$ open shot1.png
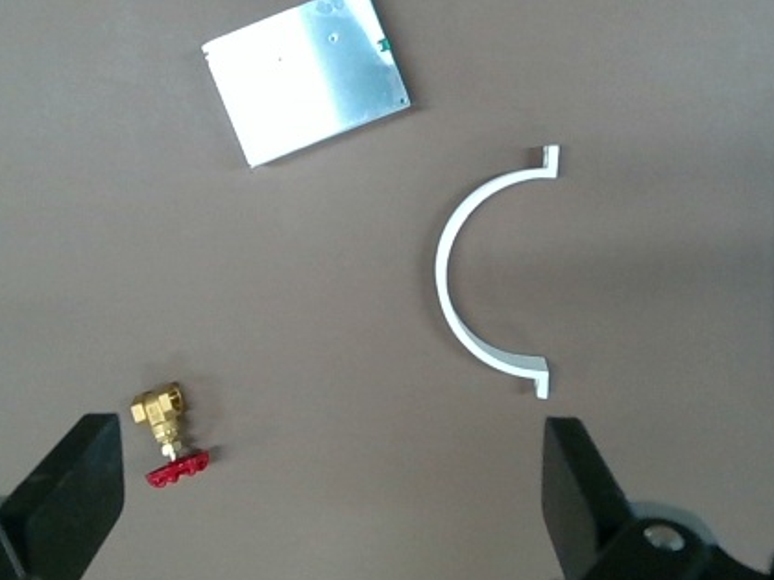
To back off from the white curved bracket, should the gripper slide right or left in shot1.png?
left
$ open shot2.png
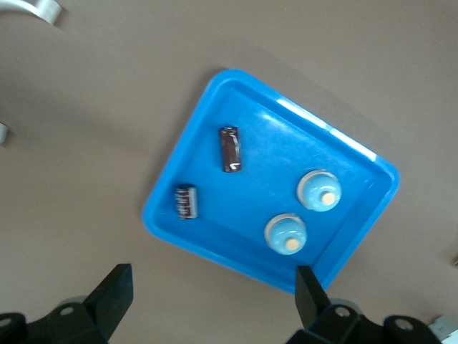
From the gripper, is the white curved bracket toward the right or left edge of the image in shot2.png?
left
